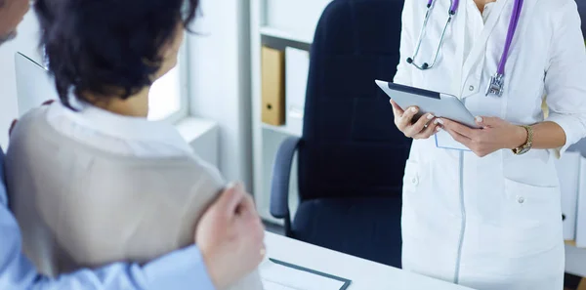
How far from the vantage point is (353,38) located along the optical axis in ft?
7.43

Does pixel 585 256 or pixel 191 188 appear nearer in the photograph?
pixel 191 188

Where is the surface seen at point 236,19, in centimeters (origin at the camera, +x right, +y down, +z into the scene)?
(-22, -49, 296)

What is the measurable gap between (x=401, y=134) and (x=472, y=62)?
0.70m

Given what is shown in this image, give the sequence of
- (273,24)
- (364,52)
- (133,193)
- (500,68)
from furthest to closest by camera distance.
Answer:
(273,24)
(364,52)
(500,68)
(133,193)

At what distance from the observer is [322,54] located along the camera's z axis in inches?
89.5

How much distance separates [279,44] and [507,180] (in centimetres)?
153

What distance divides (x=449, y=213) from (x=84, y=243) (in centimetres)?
106

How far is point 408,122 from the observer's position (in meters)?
1.70

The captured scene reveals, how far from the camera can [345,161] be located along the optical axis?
7.88 ft

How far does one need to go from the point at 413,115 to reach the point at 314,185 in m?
0.78

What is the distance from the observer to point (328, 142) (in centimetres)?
237

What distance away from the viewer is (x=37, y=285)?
0.89 m

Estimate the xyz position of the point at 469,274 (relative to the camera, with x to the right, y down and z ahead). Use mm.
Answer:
(411, 303, 1769)

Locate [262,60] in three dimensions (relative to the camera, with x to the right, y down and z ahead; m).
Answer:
(-0.12, -0.33, 2.96)

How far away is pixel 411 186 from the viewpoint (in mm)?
1815

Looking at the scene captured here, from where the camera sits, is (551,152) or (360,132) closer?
(551,152)

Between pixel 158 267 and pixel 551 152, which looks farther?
pixel 551 152

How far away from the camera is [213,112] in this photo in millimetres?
3168

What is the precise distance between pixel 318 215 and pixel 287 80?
769mm

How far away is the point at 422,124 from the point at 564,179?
1.00m

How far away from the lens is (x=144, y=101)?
92cm

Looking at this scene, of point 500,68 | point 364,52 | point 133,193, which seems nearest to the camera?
point 133,193
